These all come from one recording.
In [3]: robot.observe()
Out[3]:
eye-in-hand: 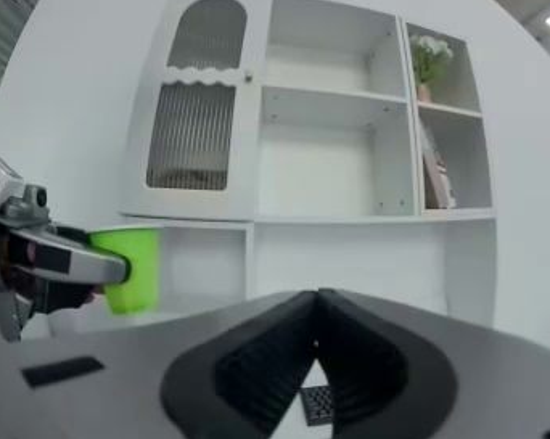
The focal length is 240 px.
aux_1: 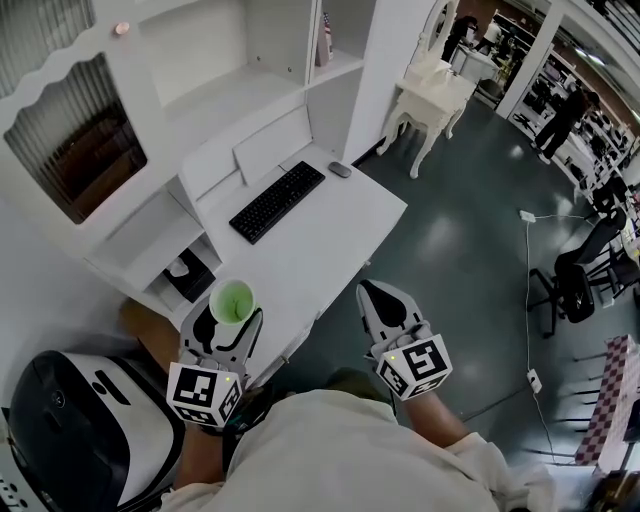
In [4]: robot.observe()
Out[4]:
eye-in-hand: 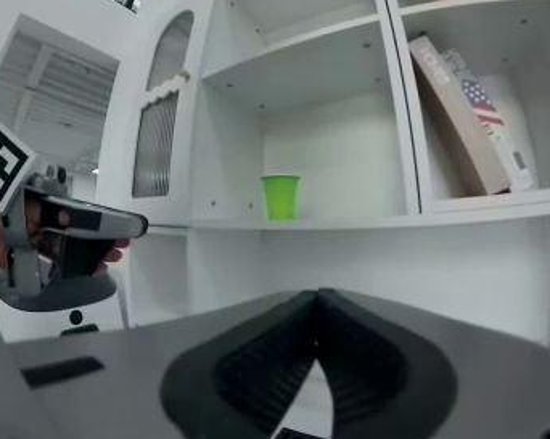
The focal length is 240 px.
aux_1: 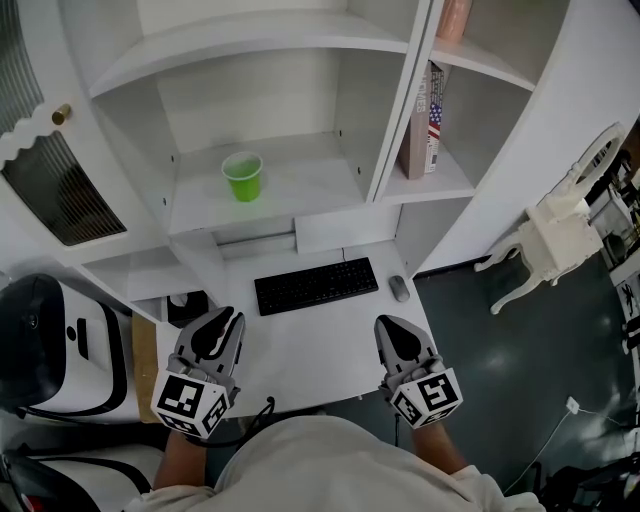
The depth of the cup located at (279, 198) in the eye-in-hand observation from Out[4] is 16.8 inches.
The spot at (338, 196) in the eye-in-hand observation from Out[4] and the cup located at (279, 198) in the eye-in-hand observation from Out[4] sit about 7.8 inches from each other.
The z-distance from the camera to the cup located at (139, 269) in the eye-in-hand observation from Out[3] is 8.2 inches.
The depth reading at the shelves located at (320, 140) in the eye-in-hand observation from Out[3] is 30.0 inches.
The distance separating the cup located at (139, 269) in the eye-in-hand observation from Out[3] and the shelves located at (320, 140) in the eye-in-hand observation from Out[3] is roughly 27.0 inches.
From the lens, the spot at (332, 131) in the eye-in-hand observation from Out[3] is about 30.0 inches away.
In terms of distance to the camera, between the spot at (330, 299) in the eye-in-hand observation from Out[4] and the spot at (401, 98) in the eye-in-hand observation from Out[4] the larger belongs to the spot at (401, 98) in the eye-in-hand observation from Out[4].
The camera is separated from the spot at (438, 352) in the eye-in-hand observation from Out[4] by 2.2 inches.
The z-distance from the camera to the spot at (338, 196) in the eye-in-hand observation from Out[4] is 22.1 inches.
